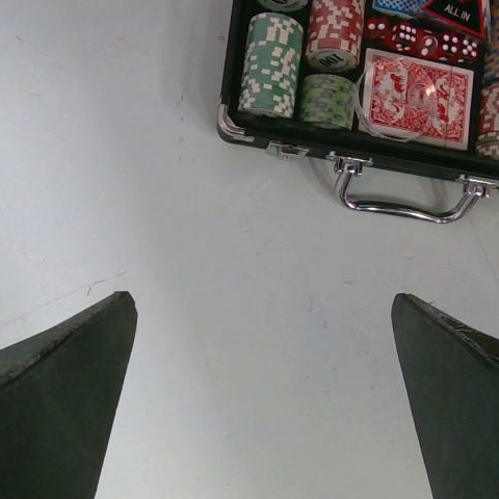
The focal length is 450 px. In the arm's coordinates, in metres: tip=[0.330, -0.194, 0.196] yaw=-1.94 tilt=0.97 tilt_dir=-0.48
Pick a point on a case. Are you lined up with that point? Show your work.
Case: pixel (290, 139)
Where the gripper would land if lowered vertically: (221, 293)
Offset right in the image: about 0.044 m
Offset up in the image: about 0.107 m
Image right, in the arm's axes = (cos(yaw), sin(yaw)) = (cos(-1.94), sin(-1.94)) = (-0.361, -0.933)
Image up, in the arm's axes = (-sin(yaw), cos(yaw)) = (0.933, -0.361)
Move = offset right * image right + offset up * image up = 0.044 * (-0.361, -0.933) + 0.107 * (0.933, -0.361) = (0.084, -0.080) m
Goal = tip + move = (0.330, -0.194) + (0.084, -0.080) = (0.414, -0.274) m
Length of the move = sqrt(0.084^2 + (-0.080)^2) = 0.116 m
Lined up (within 0.02 m)? 0.116 >= 0.02, so no
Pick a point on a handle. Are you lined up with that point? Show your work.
Handle: pixel (347, 165)
Where the gripper would land if lowered vertically: (221, 293)
Offset right in the image: about 0.088 m
Offset up in the image: about 0.092 m
Image right, in the arm's axes = (cos(yaw), sin(yaw)) = (cos(-1.94), sin(-1.94)) = (-0.361, -0.933)
Image up, in the arm's axes = (-sin(yaw), cos(yaw)) = (0.933, -0.361)
Move = offset right * image right + offset up * image up = 0.088 * (-0.361, -0.933) + 0.092 * (0.933, -0.361) = (0.054, -0.115) m
Goal = tip + move = (0.330, -0.194) + (0.054, -0.115) = (0.384, -0.309) m
Length of the move = sqrt(0.054^2 + (-0.115)^2) = 0.127 m
Lined up (within 0.02 m)? 0.127 >= 0.02, so no
